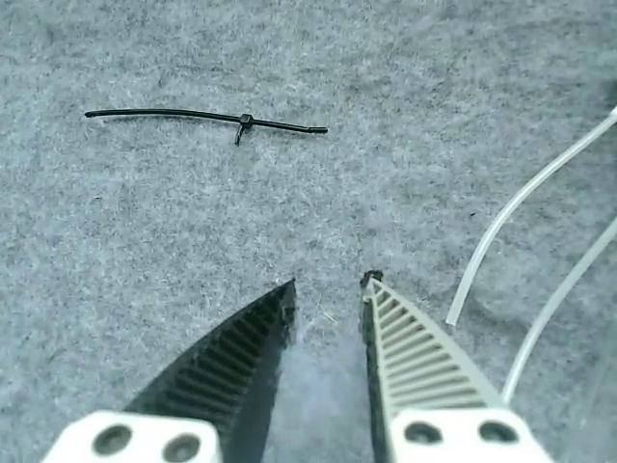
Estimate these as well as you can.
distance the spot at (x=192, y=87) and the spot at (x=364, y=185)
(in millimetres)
I get 90 mm.
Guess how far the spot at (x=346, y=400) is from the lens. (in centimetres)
Depth: 16.1 cm.
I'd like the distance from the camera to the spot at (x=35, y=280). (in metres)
0.195 m from the camera.
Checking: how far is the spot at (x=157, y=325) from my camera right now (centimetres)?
18.0 cm from the camera.
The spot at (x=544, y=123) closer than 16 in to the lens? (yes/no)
yes
